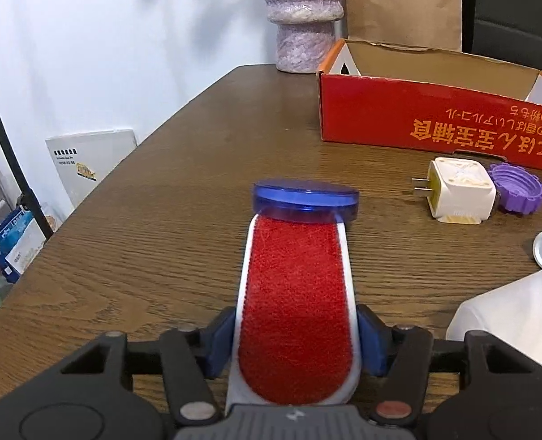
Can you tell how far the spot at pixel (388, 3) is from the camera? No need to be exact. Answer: Approximately 0.45 meters
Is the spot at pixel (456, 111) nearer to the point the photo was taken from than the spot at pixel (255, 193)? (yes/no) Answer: No
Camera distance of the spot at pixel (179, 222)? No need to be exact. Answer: Approximately 0.25 meters
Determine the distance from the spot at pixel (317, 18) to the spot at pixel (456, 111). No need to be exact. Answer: Approximately 0.32 meters
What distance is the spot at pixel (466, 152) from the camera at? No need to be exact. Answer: Approximately 0.28 meters
